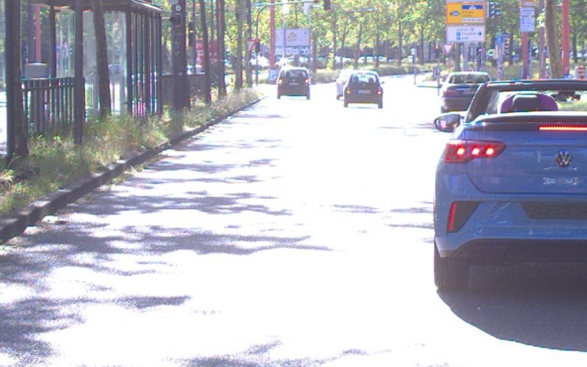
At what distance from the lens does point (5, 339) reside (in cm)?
1265

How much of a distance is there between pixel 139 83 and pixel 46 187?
19904mm

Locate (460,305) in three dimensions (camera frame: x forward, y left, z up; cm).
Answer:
(1476, -108, -78)

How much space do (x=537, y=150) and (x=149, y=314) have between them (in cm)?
271

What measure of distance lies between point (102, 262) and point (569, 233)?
446 centimetres

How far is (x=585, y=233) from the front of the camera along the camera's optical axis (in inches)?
570

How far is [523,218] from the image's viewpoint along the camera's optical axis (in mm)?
14601

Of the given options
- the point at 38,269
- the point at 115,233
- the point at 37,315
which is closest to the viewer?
the point at 37,315

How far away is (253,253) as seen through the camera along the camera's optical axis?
1853 cm

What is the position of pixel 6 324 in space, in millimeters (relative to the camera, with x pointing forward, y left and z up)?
(13443, 1680, -818)

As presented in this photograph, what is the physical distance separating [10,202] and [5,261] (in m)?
3.60

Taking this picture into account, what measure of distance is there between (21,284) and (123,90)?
24653mm

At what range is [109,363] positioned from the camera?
38.3ft

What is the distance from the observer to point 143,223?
70.5 feet

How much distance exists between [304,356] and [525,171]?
297 cm

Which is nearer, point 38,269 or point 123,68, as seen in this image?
point 38,269

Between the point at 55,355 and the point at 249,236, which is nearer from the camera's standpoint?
the point at 55,355

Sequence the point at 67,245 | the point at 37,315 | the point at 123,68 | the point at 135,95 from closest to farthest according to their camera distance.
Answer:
the point at 37,315 < the point at 67,245 < the point at 123,68 < the point at 135,95

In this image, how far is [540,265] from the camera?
1473 centimetres

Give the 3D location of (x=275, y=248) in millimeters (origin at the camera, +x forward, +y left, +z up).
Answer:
(19105, 146, -538)

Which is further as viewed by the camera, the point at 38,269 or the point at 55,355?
the point at 38,269

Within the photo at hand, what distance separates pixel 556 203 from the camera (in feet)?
47.6

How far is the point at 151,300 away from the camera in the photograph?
49.1 ft
